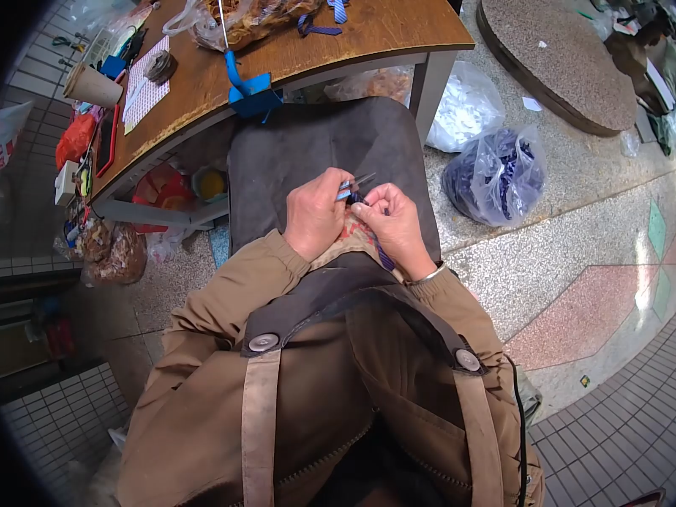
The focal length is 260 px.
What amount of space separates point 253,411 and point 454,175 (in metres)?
0.91

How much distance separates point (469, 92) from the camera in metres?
0.77

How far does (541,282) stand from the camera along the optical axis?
0.83 meters

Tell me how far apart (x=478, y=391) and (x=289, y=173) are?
1.355 ft

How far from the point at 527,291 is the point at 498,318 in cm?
16.8

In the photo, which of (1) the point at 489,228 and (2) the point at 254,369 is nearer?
(2) the point at 254,369

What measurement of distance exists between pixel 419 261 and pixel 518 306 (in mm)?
853

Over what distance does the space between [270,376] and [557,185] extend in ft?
4.09

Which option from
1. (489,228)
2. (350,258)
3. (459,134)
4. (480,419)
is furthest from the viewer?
(489,228)

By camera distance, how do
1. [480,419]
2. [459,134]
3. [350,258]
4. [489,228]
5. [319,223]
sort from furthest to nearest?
1. [489,228]
2. [459,134]
3. [350,258]
4. [319,223]
5. [480,419]

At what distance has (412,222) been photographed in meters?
0.33

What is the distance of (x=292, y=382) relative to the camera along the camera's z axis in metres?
0.15

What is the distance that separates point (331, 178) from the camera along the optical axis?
0.30 meters

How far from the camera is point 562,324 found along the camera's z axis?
79.9cm

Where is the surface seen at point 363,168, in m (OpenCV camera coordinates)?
(0.037, -0.129, 0.380)

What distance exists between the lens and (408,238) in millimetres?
318

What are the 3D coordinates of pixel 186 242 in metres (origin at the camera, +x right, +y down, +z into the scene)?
(-0.774, -0.055, 1.153)

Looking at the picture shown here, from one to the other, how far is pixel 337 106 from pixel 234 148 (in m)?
0.20

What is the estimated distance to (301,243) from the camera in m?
0.32

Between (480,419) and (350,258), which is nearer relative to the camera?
(480,419)

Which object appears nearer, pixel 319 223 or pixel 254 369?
pixel 254 369

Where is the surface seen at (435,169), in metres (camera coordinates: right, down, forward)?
(0.373, -0.328, 0.920)

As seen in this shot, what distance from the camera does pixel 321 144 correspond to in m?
0.44
